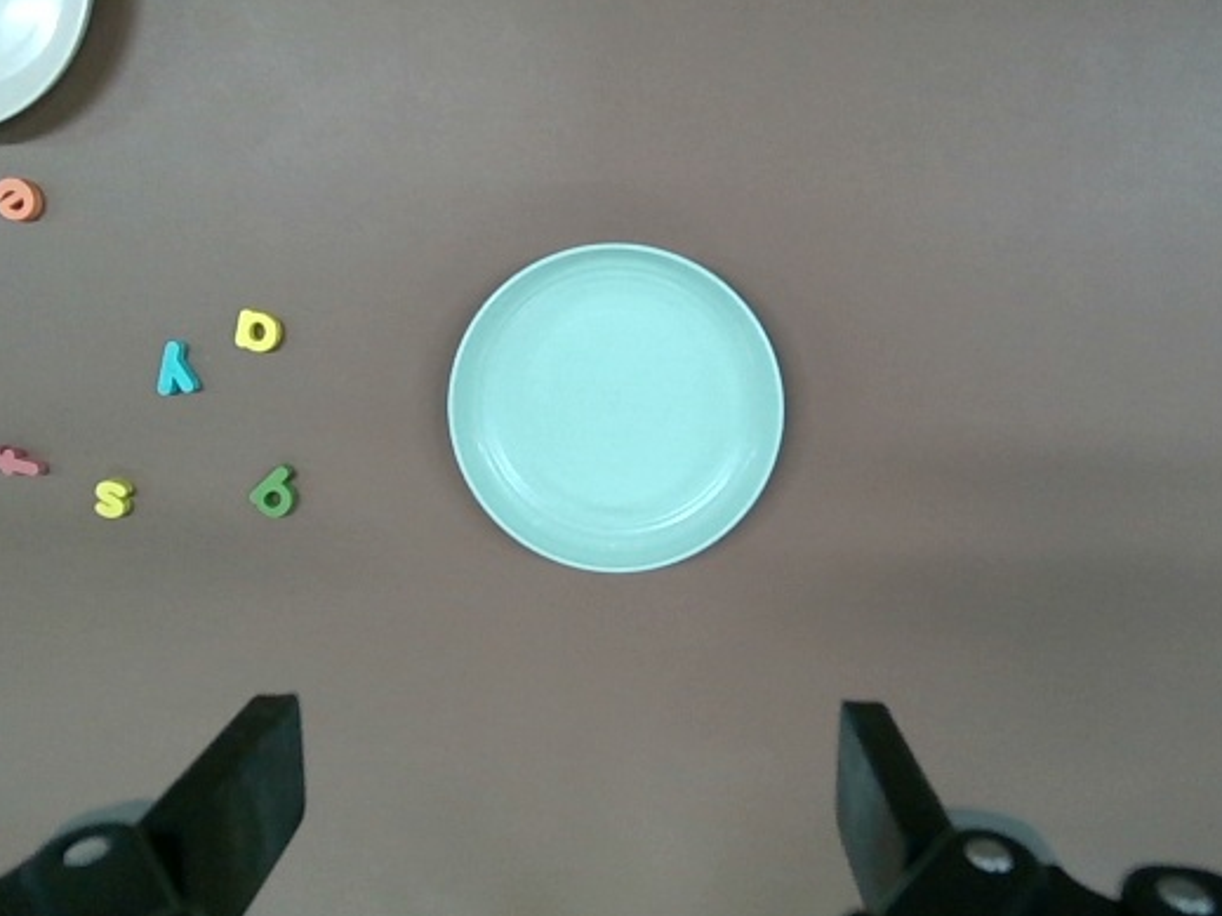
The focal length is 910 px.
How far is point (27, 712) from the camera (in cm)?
62.2
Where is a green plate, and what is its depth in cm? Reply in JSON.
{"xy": [615, 408], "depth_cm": 56.0}
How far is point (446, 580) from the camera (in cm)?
59.0
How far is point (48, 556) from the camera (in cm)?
60.1
